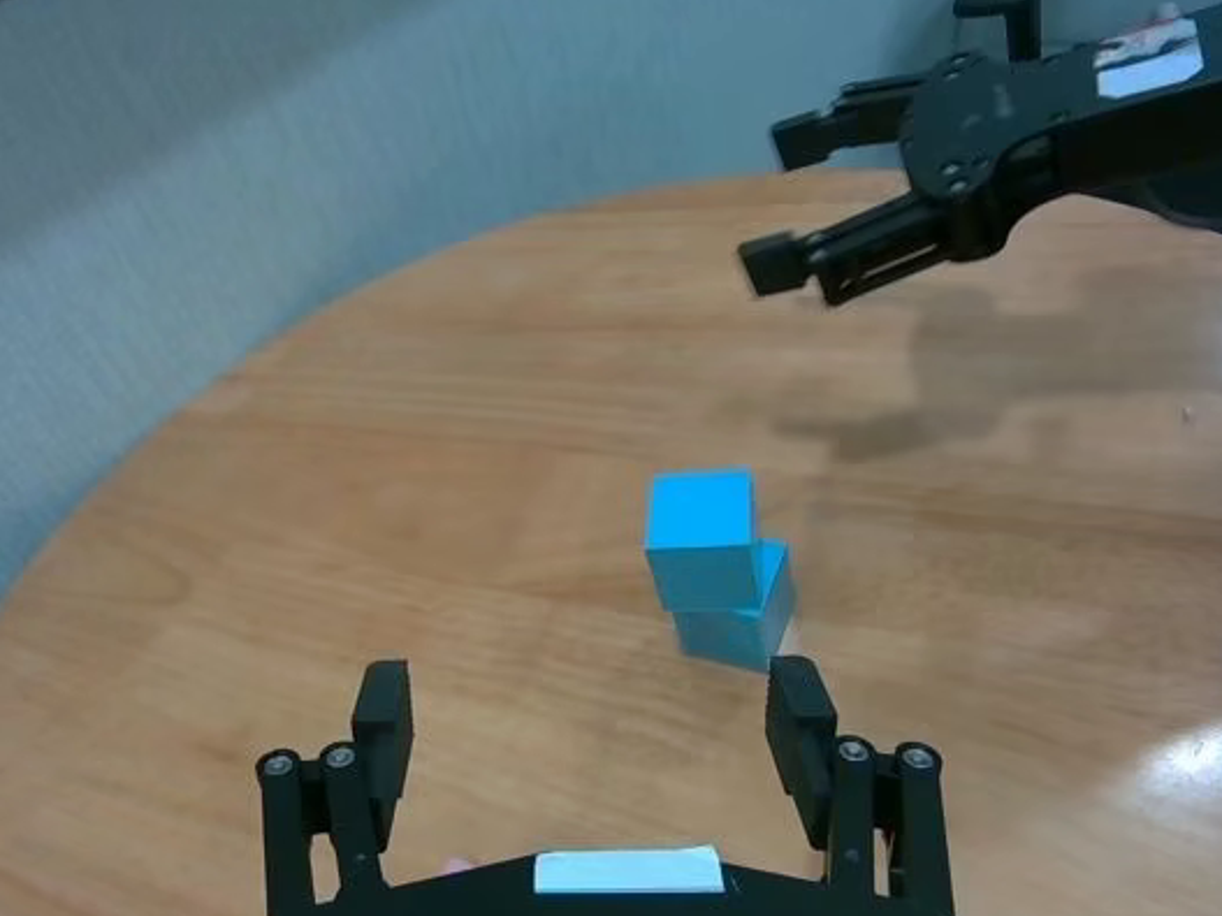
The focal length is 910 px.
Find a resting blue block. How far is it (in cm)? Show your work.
Location: (699, 520)
Endpoints: (695, 471), (705, 609)
Span in pixels = sqrt((705 - 695)**2 + (609 - 471)**2) = 138 px
Real span ~ 4.2 cm
Distance from the camera = focal length * real span / span in pixels = 910 * 4.2 / 138 = 27.7 cm
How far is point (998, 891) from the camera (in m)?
0.227
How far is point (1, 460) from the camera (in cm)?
44.5
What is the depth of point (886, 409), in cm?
35.9
